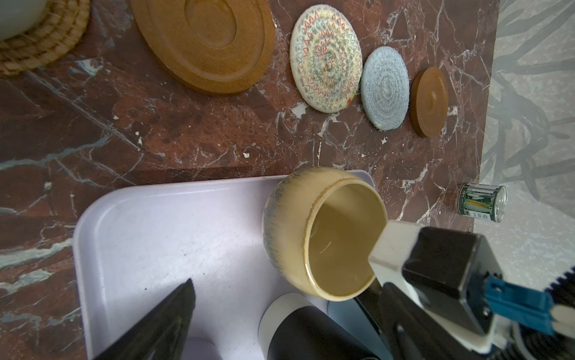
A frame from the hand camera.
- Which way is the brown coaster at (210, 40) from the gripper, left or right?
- Left.
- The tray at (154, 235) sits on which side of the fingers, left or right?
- Left.
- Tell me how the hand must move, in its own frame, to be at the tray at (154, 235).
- 10.6 cm left; 2.4 cm down; 6.4 cm forward.
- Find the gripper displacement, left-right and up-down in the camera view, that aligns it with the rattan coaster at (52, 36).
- 14.3 cm left; 10.5 cm up.
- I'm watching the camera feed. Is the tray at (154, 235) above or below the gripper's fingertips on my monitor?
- Above.
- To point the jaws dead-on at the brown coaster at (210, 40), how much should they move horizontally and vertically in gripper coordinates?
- 6.3 cm left; 10.9 cm up.
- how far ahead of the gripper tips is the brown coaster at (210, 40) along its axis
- 13.6 cm.
